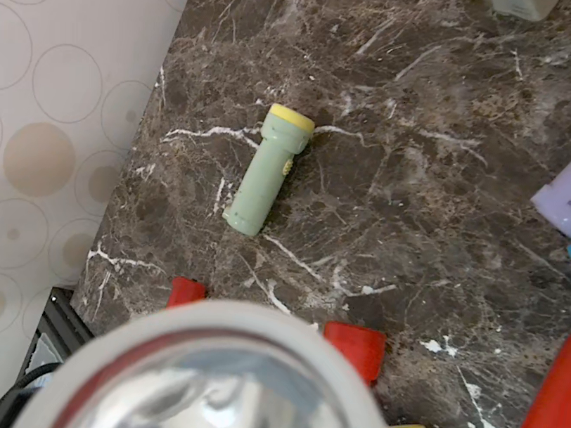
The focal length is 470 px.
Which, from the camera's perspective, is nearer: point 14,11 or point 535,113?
point 535,113

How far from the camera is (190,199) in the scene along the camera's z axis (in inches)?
22.14

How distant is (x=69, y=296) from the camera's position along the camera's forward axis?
27.82 inches

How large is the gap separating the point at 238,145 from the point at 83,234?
34.7 centimetres

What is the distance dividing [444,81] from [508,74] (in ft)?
0.149

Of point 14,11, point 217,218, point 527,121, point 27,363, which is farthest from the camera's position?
point 27,363

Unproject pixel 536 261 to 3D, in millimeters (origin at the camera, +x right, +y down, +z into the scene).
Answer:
(158, 29, 339)

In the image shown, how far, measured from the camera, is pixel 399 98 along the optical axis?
0.427 m

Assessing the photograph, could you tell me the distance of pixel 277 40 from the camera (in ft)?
1.765

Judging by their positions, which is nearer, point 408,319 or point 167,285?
point 408,319

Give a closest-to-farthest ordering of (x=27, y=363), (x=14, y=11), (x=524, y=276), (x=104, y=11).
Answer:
1. (x=524, y=276)
2. (x=14, y=11)
3. (x=104, y=11)
4. (x=27, y=363)

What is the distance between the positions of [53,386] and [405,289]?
0.335 meters

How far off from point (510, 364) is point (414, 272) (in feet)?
0.274

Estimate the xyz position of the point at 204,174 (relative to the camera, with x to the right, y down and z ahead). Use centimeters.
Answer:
(-10.1, -4.4, 55.8)

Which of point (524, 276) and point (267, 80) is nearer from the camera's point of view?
point (524, 276)

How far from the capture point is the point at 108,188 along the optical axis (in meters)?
0.729

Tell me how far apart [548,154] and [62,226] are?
0.626 m

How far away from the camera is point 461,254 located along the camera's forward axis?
1.199 ft

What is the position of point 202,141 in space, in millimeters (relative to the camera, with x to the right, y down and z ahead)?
(-105, -84, 575)

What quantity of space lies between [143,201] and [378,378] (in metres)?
0.382

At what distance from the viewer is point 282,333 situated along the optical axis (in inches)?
3.20

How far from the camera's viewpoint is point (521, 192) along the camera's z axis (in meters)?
0.354

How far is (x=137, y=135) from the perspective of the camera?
669mm
